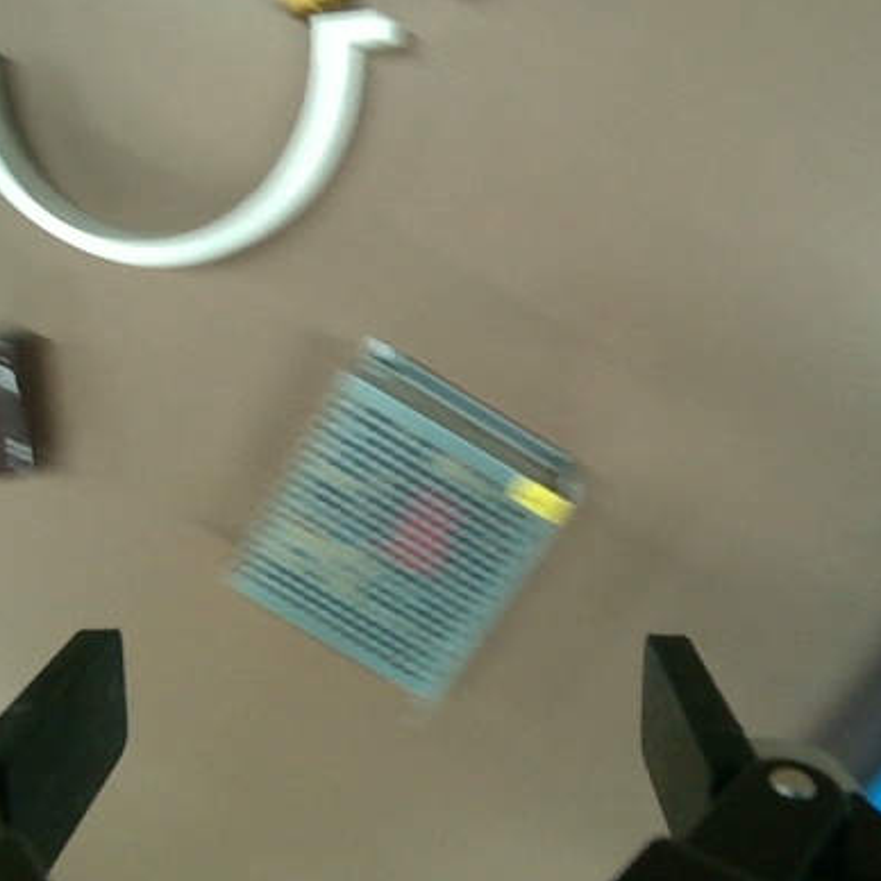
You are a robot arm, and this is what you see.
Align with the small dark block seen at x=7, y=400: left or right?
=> left
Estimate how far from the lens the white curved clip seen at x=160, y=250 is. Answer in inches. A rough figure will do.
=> 14in
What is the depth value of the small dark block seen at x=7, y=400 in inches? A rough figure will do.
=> 15in
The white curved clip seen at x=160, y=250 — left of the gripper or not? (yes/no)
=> yes
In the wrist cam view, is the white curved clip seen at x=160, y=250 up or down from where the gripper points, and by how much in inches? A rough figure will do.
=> 3in up
